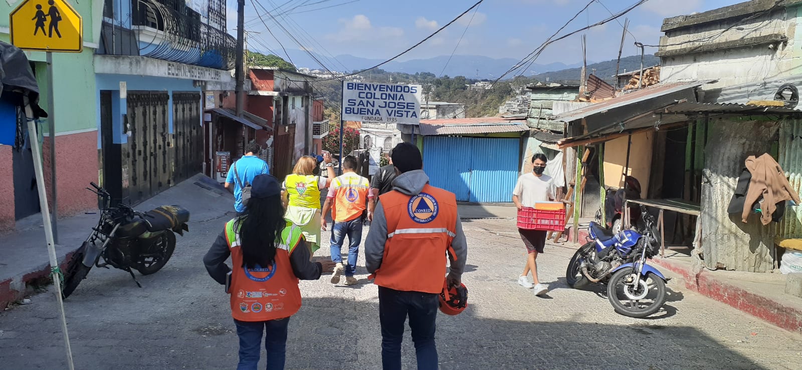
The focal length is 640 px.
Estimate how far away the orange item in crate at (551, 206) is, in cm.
717.6
